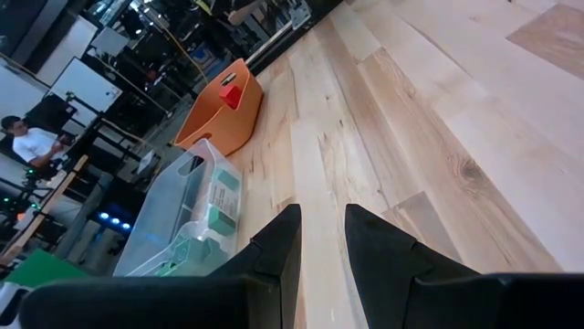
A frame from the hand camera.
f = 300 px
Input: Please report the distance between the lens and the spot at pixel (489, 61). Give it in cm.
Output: 27.6
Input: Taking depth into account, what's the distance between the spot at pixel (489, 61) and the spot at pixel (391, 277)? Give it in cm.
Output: 29.4
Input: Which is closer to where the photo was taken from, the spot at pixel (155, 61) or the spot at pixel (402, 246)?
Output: spot at pixel (402, 246)
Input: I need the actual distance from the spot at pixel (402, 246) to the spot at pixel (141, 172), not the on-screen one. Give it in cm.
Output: 471.1
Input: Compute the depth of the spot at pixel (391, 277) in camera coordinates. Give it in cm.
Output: 6.6
